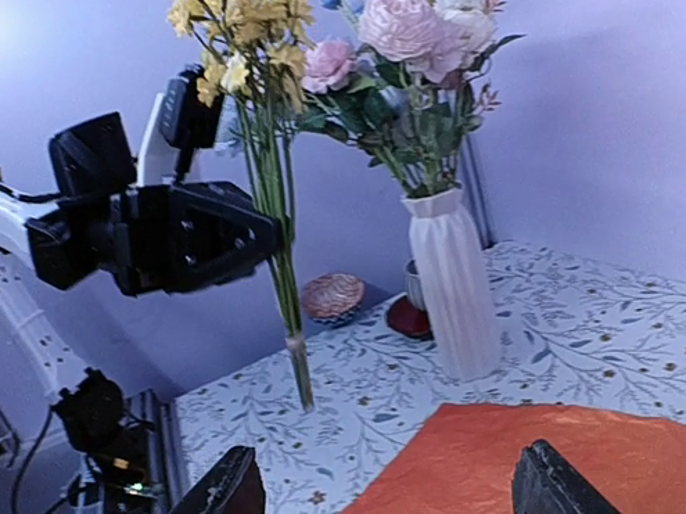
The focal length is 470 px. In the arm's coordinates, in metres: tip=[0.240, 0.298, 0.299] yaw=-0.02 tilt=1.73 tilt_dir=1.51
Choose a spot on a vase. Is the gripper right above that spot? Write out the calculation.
Vase: pixel (445, 248)
Spot straight below the gripper: below the picture
Offset right in the picture ≈ 0.040 m
Offset up in the picture ≈ 0.408 m
Picture right, in the arm's axes = (cos(yaw), sin(yaw)) = (cos(-0.02), sin(-0.02)) = (1.000, -0.020)
Picture up, in the arm's axes = (-sin(yaw), cos(yaw)) = (0.020, 1.000)
Move = offset right · picture right + offset up · picture up = 0.040 · (1.000, -0.020) + 0.408 · (0.020, 1.000) = (0.048, 0.407) m
Target = tip + move = (0.240, 0.298) + (0.048, 0.407) = (0.288, 0.705) m
Distance to move = √(0.048² + 0.407²) = 0.410 m
Lined up (within 0.02 m)? 0.410 ≥ 0.02, so no
